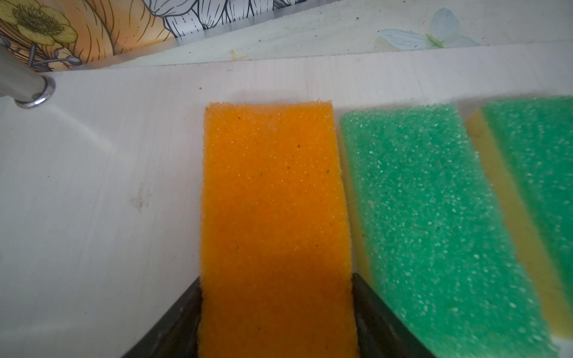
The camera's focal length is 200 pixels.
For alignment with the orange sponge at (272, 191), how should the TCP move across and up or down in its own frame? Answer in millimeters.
Move the gripper 2 mm to the left and 39 mm up.
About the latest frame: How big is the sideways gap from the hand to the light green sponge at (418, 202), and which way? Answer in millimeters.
Best guess: 71 mm to the right.
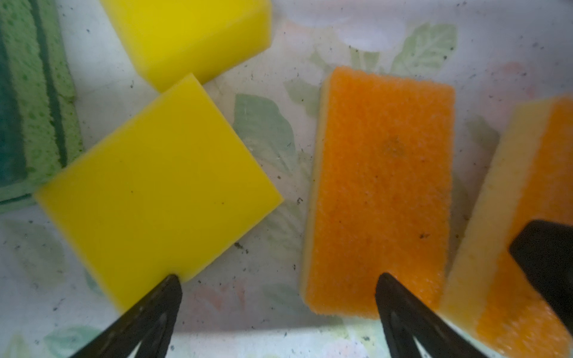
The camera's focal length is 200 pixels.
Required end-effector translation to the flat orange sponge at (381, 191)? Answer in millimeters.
Move 52 mm to the right, 34 mm up and 24 mm forward.
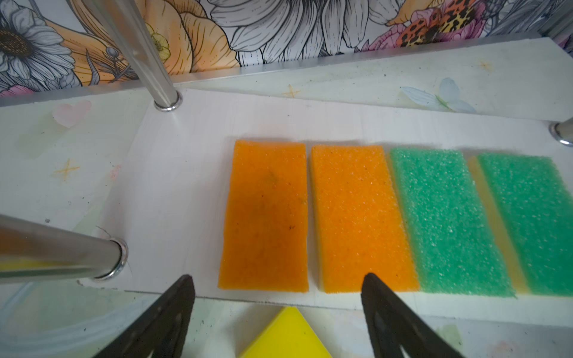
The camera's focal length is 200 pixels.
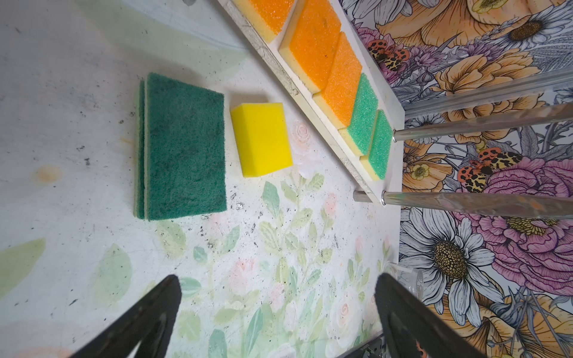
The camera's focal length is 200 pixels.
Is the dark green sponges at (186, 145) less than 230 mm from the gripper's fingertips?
Yes
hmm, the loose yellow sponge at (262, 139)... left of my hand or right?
I'm going with left.
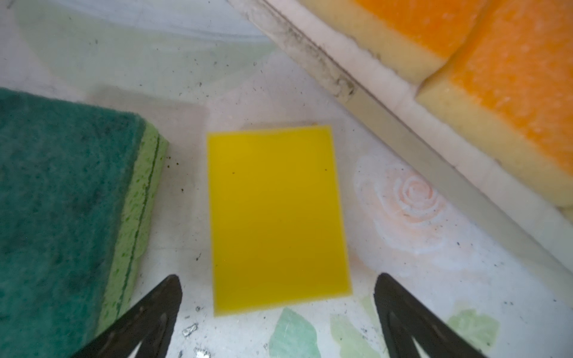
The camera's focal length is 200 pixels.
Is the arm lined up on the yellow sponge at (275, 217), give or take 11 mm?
No
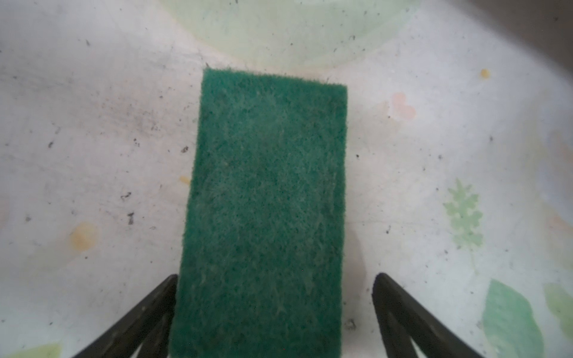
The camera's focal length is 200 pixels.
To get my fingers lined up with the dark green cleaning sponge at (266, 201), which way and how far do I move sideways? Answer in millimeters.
5 mm to the left, approximately.
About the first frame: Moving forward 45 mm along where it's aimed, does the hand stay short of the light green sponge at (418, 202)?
No
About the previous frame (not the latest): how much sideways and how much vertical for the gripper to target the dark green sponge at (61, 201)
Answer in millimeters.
91 mm to the left and 39 mm up should do it.
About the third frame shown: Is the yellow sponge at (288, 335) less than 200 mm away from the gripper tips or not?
Yes
